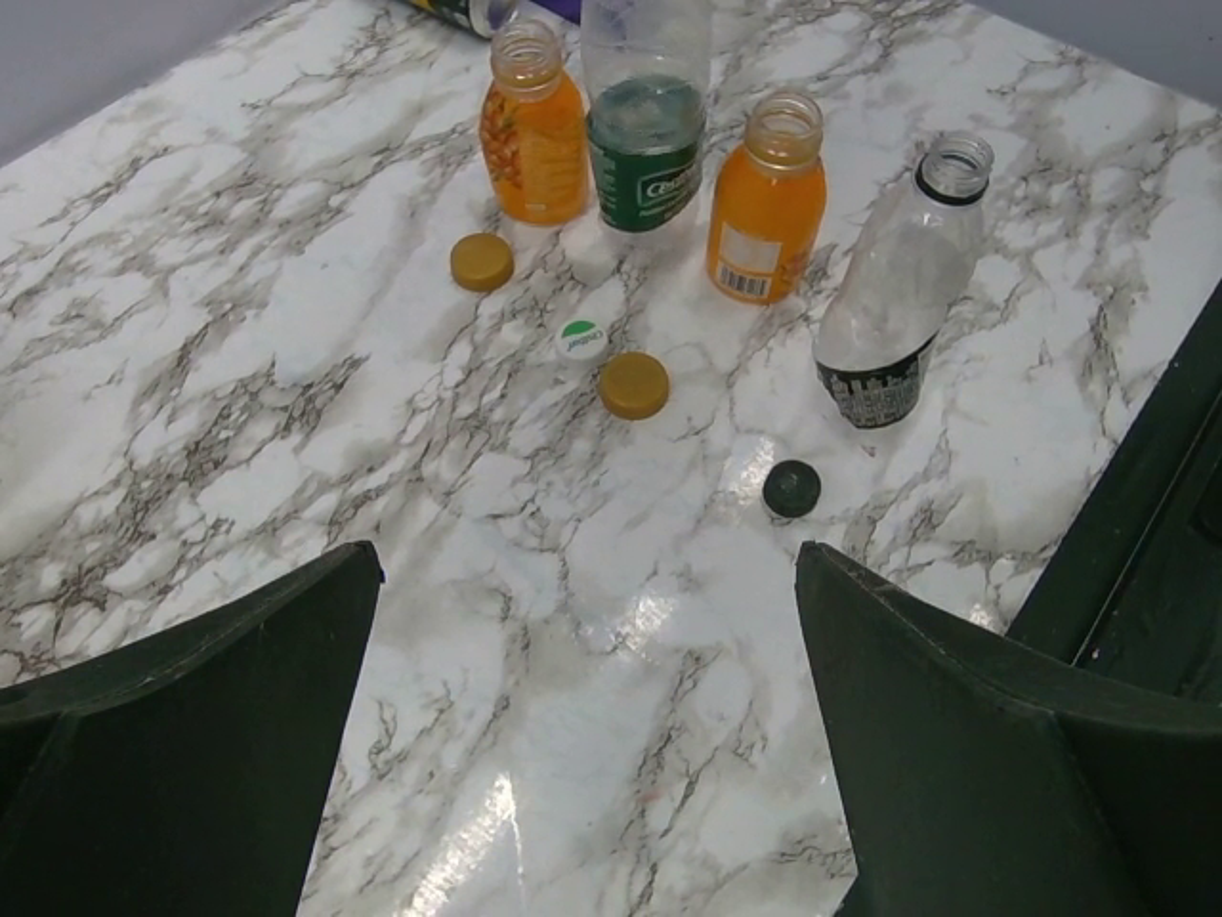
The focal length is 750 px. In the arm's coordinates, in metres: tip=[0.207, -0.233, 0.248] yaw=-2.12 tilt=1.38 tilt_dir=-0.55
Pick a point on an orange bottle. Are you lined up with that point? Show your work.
Orange bottle: pixel (531, 123)
Spot straight below the gripper: (606, 747)
Error right in the picture ≈ -0.042 m
Error up in the picture ≈ 0.328 m
Picture right, in the arm's axes = (cos(yaw), sin(yaw)) = (cos(-2.12), sin(-2.12)) = (-0.522, -0.853)
Picture up, in the arm's axes = (-sin(yaw), cos(yaw)) = (0.853, -0.522)
Move = error right · picture right + error up · picture up = -0.042 · (-0.522, -0.853) + 0.328 · (0.853, -0.522) = (0.302, -0.135) m
New position = tip + move = (0.207, -0.233) + (0.302, -0.135) = (0.509, -0.368) m
Length of the move = √(0.302² + (-0.135)²) = 0.331 m
Lined up (within 0.02 m)? 0.331 ≥ 0.02, so no
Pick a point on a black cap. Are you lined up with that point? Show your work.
Black cap: pixel (791, 488)
Spot straight below the gripper: (606, 747)
Error right in the picture ≈ 0.098 m
Error up in the picture ≈ 0.128 m
Picture right, in the arm's axes = (cos(yaw), sin(yaw)) = (cos(-2.12), sin(-2.12)) = (-0.522, -0.853)
Picture up, in the arm's axes = (-sin(yaw), cos(yaw)) = (0.853, -0.522)
Move = error right · picture right + error up · picture up = 0.098 · (-0.522, -0.853) + 0.128 · (0.853, -0.522) = (0.058, -0.150) m
New position = tip + move = (0.207, -0.233) + (0.058, -0.150) = (0.265, -0.383) m
Length of the move = √(0.058² + (-0.150)²) = 0.161 m
Lined up (within 0.02 m)? 0.161 ≥ 0.02, so no
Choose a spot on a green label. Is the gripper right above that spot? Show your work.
Green label: pixel (646, 190)
Spot straight below the gripper: (606, 747)
Error right in the picture ≈ 0.022 m
Error up in the picture ≈ 0.274 m
Picture right, in the arm's axes = (cos(yaw), sin(yaw)) = (cos(-2.12), sin(-2.12)) = (-0.522, -0.853)
Picture up, in the arm's axes = (-sin(yaw), cos(yaw)) = (0.853, -0.522)
Move = error right · picture right + error up · picture up = 0.022 · (-0.522, -0.853) + 0.274 · (0.853, -0.522) = (0.222, -0.162) m
New position = tip + move = (0.207, -0.233) + (0.222, -0.162) = (0.429, -0.395) m
Length of the move = √(0.222² + (-0.162)²) = 0.275 m
Lined up (within 0.02 m)? 0.275 ≥ 0.02, so no
